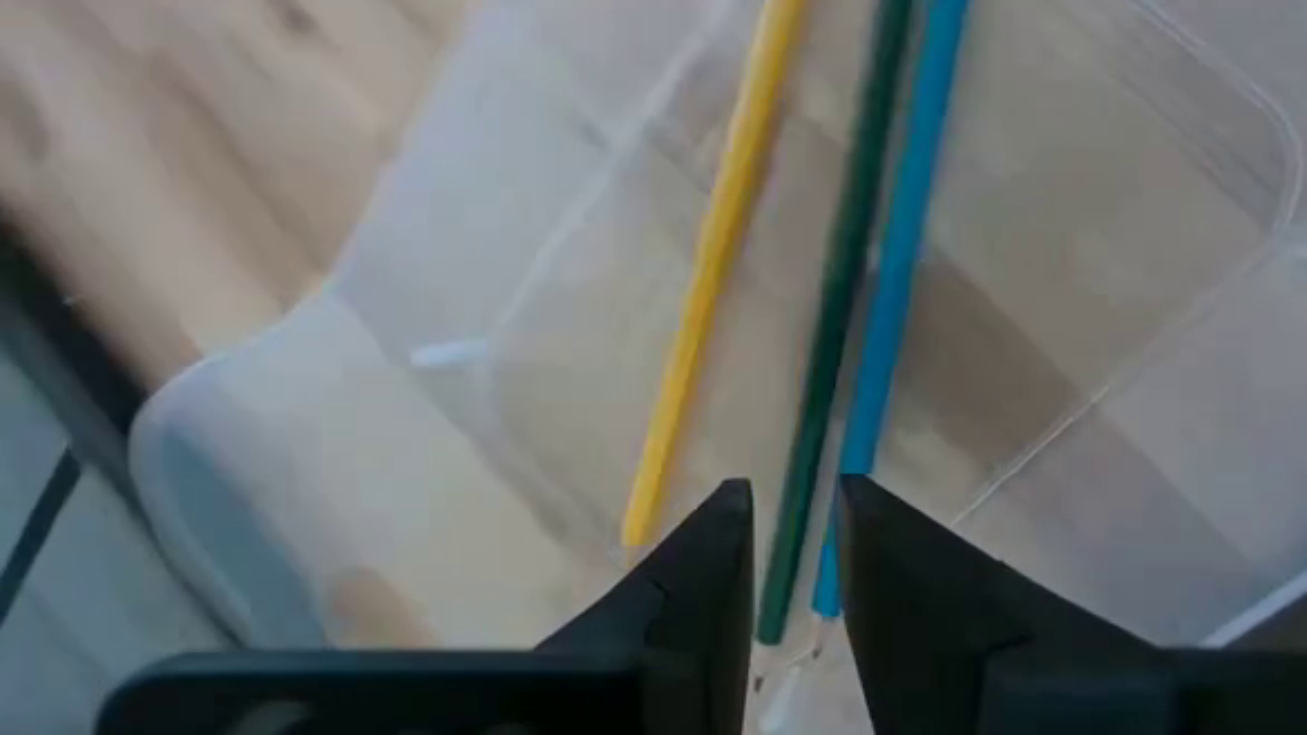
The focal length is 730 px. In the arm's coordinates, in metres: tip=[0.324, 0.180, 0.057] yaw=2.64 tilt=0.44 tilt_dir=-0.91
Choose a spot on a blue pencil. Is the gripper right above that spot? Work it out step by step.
Blue pencil: pixel (935, 63)
Spot straight below the gripper: (872, 427)
Offset right in the image ≈ 0.010 m
Offset up in the image ≈ 0.076 m
Image right, in the arm's axes = (cos(yaw), sin(yaw)) = (cos(2.64), sin(2.64)) = (-0.877, 0.481)
Image up, in the arm's axes = (-sin(yaw), cos(yaw)) = (-0.481, -0.877)
Move = offset right × image right + offset up × image up = 0.010 × (-0.877, 0.481) + 0.076 × (-0.481, -0.877) = (-0.045, -0.062) m
Goal = tip + move = (0.324, 0.180) + (-0.045, -0.062) = (0.279, 0.118) m
Distance to move = √((-0.045)² + (-0.062)²) = 0.077 m
Lined up (within 0.02 m)? 0.077 ≥ 0.02, so no
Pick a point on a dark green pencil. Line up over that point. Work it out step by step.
Dark green pencil: pixel (852, 233)
Spot straight below the gripper: (872, 427)
Offset right in the image ≈ -0.006 m
Offset up in the image ≈ 0.042 m
Image right, in the arm's axes = (cos(yaw), sin(yaw)) = (cos(2.64), sin(2.64)) = (-0.877, 0.481)
Image up, in the arm's axes = (-sin(yaw), cos(yaw)) = (-0.481, -0.877)
Move = offset right × image right + offset up × image up = -0.006 × (-0.877, 0.481) + 0.042 × (-0.481, -0.877) = (-0.015, -0.040) m
Goal = tip + move = (0.324, 0.180) + (-0.015, -0.040) = (0.309, 0.140) m
Distance to move = √((-0.015)² + (-0.040)²) = 0.043 m
Lined up already (within 0.02 m)? 0.043 ≥ 0.02, so no
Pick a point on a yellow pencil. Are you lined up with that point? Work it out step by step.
Yellow pencil: pixel (783, 18)
Spot straight below the gripper: (872, 427)
Offset right in the image ≈ -0.023 m
Offset up in the image ≈ 0.089 m
Image right, in the arm's axes = (cos(yaw), sin(yaw)) = (cos(2.64), sin(2.64)) = (-0.877, 0.481)
Image up, in the arm's axes = (-sin(yaw), cos(yaw)) = (-0.481, -0.877)
Move = offset right × image right + offset up × image up = -0.023 × (-0.877, 0.481) + 0.089 × (-0.481, -0.877) = (-0.023, -0.089) m
Goal = tip + move = (0.324, 0.180) + (-0.023, -0.089) = (0.301, 0.091) m
Distance to move = √((-0.023)² + (-0.089)²) = 0.092 m
Lined up (within 0.02 m)? 0.092 ≥ 0.02, so no
